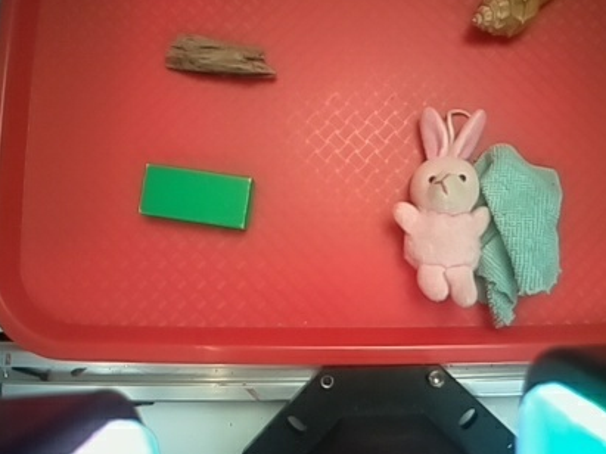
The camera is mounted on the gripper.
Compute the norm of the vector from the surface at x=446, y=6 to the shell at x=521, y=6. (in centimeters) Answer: 4.7
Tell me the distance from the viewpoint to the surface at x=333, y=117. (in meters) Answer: 0.290
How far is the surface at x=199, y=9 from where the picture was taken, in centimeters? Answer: 30.1
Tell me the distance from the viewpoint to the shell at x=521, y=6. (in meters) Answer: 0.265
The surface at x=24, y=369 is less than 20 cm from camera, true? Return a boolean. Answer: False
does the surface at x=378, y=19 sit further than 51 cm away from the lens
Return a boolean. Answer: False
